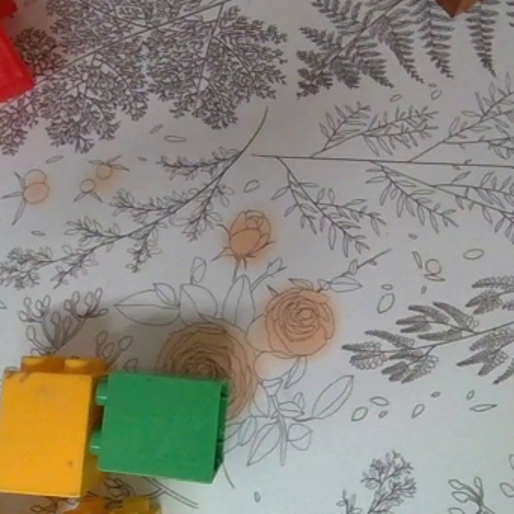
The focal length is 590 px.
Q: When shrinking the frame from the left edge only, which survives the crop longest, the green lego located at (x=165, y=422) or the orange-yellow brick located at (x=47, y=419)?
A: The green lego.
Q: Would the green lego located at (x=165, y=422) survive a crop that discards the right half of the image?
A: Yes.
